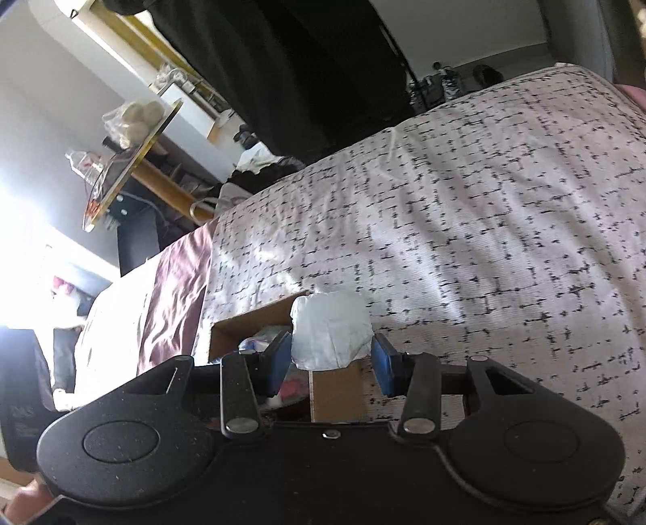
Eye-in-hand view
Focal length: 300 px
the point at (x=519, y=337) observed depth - 9.5 inches
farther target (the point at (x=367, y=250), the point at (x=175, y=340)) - the point at (x=175, y=340)
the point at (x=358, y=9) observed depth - 22.3 inches
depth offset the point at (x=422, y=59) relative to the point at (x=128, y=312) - 13.2 inches
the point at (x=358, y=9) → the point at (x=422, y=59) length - 28.7 inches
